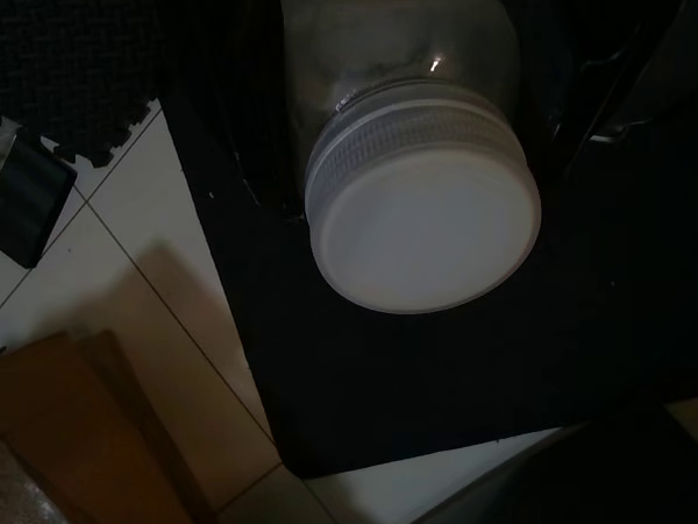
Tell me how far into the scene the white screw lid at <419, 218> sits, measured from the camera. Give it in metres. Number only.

0.066

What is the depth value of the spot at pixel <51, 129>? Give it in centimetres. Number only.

77.4

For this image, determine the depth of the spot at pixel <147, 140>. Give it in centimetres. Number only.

82.0

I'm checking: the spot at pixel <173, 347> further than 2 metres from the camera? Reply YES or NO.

NO

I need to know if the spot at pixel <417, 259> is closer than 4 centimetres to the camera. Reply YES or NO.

NO

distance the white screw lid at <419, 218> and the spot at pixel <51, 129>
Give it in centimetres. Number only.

89.6

